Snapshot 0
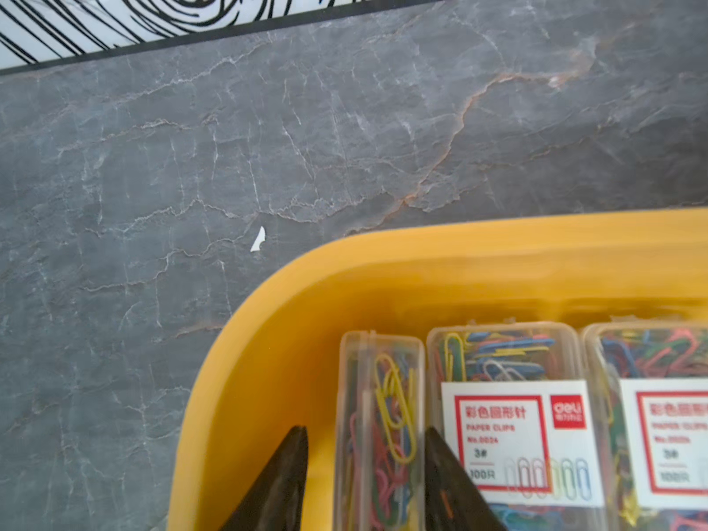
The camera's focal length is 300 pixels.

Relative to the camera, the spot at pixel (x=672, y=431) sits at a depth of ninety millimetres.
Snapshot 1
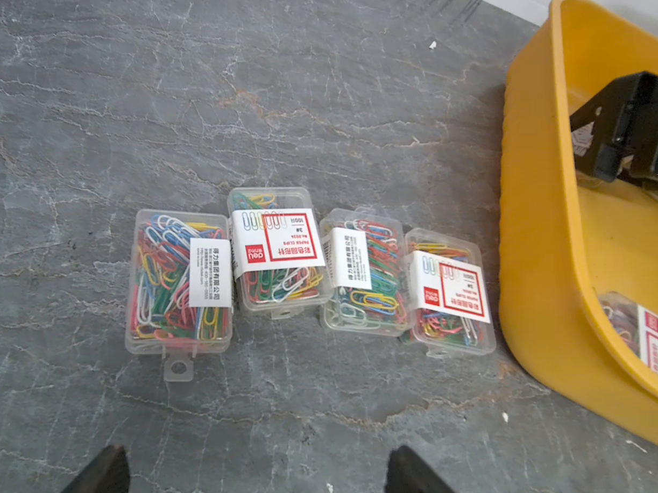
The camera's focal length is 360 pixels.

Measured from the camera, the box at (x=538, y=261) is two hundred forty-six millimetres away.
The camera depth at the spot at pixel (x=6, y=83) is one hundred ninety-four millimetres.
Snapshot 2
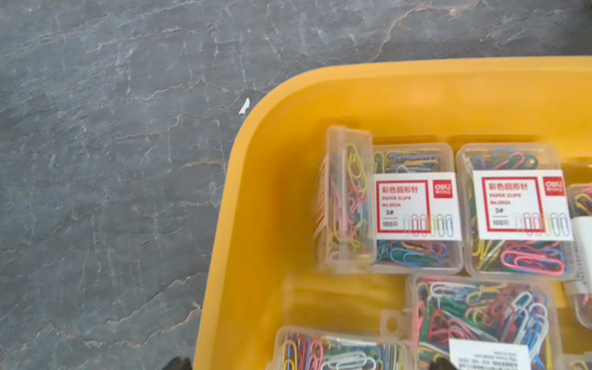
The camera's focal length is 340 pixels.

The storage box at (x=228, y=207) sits one hundred fifty-eight millimetres from the camera.
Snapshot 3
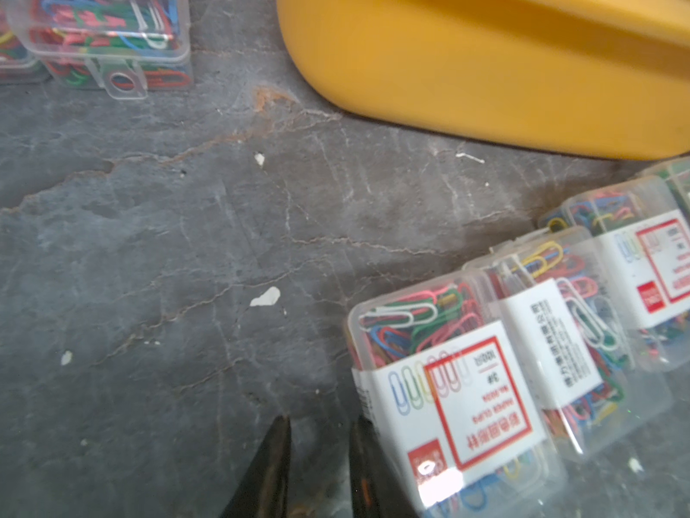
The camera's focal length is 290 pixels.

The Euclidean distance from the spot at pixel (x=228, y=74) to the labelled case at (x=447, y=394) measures one hundred forty-four millimetres.
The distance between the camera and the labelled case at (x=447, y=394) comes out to ninety millimetres.
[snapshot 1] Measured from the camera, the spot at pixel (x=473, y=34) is four hundred forty-six millimetres away.
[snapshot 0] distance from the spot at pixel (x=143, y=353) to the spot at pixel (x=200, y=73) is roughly one hundred sixty-three millimetres
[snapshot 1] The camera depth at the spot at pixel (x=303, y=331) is two hundred twelve millimetres.
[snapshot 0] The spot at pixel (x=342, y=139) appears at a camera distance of one hundred sixty-seven millimetres.
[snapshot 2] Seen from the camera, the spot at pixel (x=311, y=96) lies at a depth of one hundred seventy-seven millimetres.
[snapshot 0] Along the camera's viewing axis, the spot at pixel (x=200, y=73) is one hundred ninety-four millimetres out.
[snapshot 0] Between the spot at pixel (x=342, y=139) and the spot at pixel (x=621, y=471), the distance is one hundred seventy-five millimetres.
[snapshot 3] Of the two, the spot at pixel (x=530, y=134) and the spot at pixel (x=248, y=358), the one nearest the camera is the spot at pixel (x=248, y=358).
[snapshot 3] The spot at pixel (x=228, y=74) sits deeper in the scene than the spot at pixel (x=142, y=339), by thirty-two millimetres.
